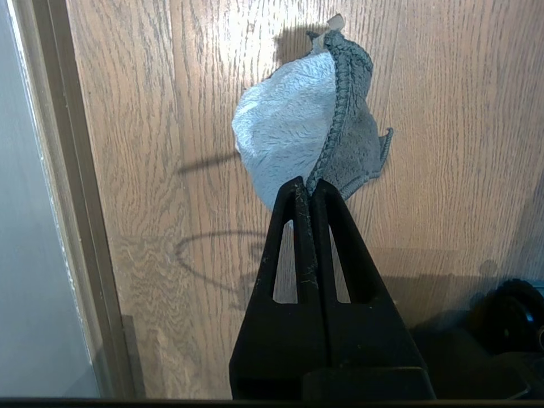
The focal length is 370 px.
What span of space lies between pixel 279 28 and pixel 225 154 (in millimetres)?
168

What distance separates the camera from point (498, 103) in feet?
1.473

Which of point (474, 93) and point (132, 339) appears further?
point (132, 339)

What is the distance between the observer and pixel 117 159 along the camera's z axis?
509 millimetres

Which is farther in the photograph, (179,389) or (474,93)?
(179,389)

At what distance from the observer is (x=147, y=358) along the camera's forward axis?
2.203 ft

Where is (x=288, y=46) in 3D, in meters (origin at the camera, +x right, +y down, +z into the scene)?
(0.019, -0.185, 0.437)

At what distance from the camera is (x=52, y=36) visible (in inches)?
16.24

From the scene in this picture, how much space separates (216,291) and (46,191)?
0.920ft

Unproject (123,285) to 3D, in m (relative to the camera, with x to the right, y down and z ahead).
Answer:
(-0.241, 0.134, 0.603)

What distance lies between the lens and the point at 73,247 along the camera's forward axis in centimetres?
49.5

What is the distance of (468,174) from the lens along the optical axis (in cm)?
48.8

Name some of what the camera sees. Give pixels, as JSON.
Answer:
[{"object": "cloth", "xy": [304, 127]}]

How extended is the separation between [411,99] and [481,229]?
0.218 metres

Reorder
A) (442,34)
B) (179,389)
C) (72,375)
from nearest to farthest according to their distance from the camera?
(442,34) < (72,375) < (179,389)

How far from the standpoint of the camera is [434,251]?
1.766 ft

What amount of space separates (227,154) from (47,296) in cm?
29.3

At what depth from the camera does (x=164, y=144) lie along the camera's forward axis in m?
0.496
